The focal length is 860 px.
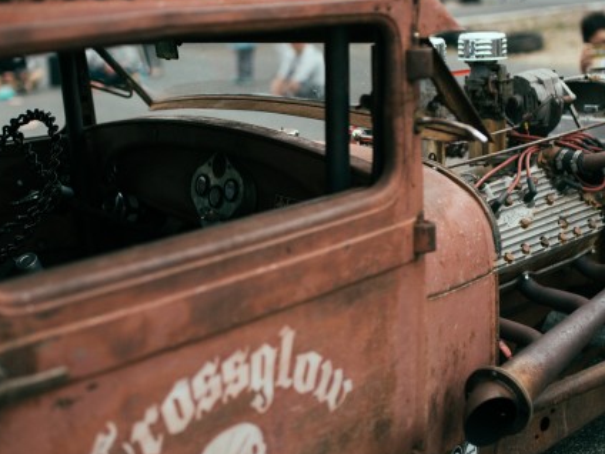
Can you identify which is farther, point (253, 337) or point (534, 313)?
point (534, 313)

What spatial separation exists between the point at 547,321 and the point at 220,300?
2.88 metres

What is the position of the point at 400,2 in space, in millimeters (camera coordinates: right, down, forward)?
(228, -524, 1992)

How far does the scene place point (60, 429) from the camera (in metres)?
1.58

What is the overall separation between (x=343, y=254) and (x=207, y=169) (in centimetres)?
86

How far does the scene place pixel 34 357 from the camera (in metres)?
1.51

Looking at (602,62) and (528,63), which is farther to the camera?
(528,63)

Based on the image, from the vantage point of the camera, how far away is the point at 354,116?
8.99 ft

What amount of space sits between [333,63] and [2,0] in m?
0.80

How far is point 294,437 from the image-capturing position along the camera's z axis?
197cm

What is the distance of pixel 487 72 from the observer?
335cm

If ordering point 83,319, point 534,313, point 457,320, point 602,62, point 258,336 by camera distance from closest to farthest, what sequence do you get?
point 83,319
point 258,336
point 457,320
point 534,313
point 602,62

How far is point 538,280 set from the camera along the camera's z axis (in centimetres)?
345

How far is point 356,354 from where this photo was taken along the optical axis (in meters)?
2.05

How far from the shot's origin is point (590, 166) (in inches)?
126

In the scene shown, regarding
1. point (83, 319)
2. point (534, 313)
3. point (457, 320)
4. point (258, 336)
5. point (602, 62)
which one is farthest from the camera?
point (602, 62)

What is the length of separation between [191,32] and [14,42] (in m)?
0.37

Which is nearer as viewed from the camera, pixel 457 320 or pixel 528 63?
pixel 457 320

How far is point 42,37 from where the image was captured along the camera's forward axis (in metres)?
1.44

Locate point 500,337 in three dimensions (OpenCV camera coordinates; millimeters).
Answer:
(637, 355, 2827)

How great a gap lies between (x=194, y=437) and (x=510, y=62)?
12.7m

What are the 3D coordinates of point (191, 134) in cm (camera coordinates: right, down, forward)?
(-36, -30, 275)

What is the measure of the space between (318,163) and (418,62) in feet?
1.38
